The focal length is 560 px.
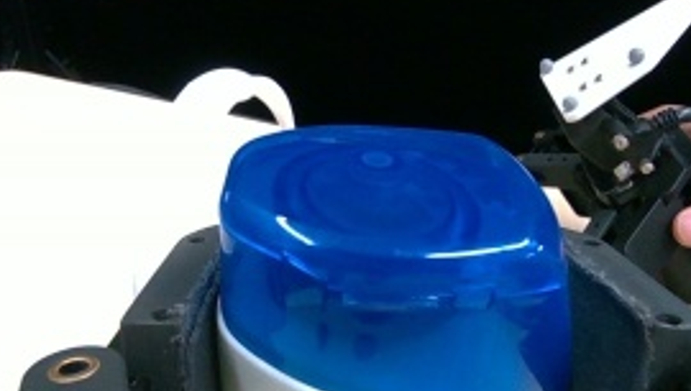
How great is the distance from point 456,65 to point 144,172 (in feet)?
2.379

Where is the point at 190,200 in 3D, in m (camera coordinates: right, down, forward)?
(-0.097, 0.003, 0.347)

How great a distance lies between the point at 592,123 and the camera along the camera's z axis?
0.840 ft

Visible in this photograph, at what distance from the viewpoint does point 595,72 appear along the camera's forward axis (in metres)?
0.259

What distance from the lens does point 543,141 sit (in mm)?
353

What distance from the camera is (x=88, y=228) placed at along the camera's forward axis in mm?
312

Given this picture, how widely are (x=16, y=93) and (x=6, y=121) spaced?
4.4 cm

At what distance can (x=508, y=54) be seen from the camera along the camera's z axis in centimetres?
94.1

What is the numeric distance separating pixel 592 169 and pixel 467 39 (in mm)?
714

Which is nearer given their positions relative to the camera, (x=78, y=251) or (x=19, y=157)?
(x=78, y=251)

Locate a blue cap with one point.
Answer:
(390, 259)

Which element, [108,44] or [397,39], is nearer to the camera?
[397,39]

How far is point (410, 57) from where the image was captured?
1000 millimetres

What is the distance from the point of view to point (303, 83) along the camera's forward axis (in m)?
1.102

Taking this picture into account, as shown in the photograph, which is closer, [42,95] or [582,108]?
[582,108]

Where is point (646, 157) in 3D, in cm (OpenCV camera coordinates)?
(13.8, -1.7, 25.7)

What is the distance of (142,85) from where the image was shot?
4.105 ft

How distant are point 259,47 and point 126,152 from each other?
763 millimetres
